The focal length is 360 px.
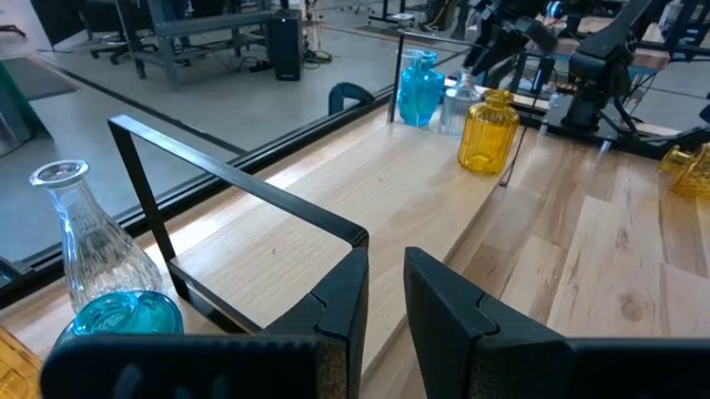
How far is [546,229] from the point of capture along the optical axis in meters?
0.445

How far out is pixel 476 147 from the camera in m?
0.454

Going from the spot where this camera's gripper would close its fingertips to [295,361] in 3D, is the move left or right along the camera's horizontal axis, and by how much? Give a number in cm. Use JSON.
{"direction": "left", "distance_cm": 1.6}

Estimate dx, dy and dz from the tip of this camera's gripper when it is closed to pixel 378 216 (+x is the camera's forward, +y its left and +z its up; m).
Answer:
(0.272, -0.013, 0.004)

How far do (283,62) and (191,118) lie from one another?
3.920 feet

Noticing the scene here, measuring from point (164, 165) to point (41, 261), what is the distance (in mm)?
2074

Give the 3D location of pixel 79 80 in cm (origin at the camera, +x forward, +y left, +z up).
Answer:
(341.9, 267.7, 117.7)

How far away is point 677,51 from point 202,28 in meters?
3.432

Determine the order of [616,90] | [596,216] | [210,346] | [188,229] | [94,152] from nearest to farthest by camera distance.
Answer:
[210,346] → [188,229] → [596,216] → [616,90] → [94,152]

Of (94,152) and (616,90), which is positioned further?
(94,152)

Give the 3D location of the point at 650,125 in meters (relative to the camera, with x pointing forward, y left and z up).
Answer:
(0.722, -0.597, 0.156)

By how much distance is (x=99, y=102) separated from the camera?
2995mm

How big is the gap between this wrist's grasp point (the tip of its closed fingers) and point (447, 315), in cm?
4.1

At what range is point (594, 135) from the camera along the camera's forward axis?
25.35 inches

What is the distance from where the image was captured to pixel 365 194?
0.415 metres

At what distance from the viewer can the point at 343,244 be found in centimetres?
34.3

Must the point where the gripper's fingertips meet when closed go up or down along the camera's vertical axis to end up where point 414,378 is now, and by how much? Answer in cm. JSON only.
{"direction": "down", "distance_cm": 12.1}

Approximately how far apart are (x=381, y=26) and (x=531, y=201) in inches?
251.66

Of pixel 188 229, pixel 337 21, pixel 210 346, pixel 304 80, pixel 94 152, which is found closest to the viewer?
pixel 210 346

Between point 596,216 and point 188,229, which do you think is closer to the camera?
point 188,229

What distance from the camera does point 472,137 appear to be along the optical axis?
452 millimetres

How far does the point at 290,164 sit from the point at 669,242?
509 mm

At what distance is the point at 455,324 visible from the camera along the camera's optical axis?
6.6 cm

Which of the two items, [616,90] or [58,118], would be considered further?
[58,118]

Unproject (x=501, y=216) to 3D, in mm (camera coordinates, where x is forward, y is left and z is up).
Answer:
(463, -187, -18)

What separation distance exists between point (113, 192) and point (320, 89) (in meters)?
2.115

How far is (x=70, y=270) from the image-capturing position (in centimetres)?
26.2
